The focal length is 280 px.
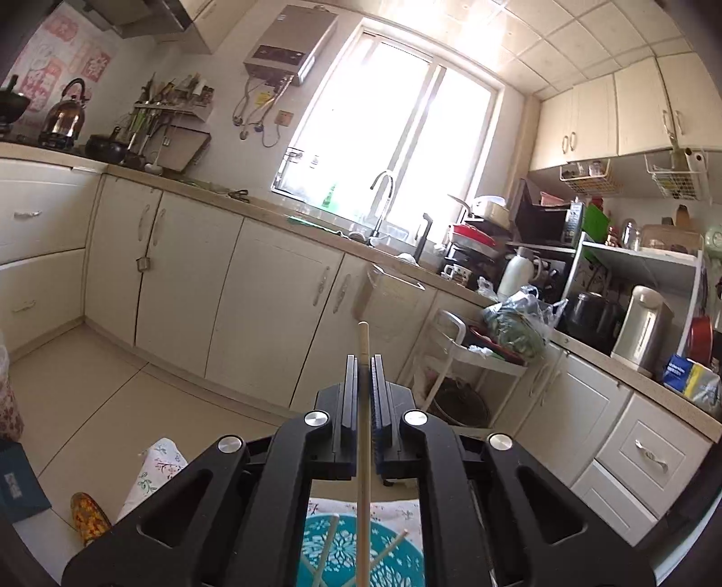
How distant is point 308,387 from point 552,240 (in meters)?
1.353

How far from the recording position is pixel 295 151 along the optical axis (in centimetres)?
136.6

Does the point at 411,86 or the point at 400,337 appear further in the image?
the point at 411,86

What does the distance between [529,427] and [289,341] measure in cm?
92.3

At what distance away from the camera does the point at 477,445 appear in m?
0.072

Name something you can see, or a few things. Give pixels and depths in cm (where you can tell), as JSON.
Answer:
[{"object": "wooden chopstick", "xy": [363, 407]}, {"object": "white trolley", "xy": [456, 357], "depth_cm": 78.7}, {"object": "teal perforated basket", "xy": [343, 549]}, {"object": "cluttered shelf", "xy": [634, 276]}]

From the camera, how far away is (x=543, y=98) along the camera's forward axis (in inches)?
52.58

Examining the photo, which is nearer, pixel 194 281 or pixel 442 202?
pixel 194 281

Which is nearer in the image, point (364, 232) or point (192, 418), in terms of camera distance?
point (192, 418)

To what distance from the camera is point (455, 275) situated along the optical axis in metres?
1.212

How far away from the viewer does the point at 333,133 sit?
140.4 cm

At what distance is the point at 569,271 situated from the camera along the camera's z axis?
980 millimetres

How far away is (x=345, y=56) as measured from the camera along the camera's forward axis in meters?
1.304

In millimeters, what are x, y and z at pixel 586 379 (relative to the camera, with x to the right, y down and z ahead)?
(694, 264, 607)

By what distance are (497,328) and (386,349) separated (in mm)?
413

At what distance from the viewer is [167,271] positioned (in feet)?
2.826

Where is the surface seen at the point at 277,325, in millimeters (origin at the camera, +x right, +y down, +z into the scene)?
(-293, 116, 964)
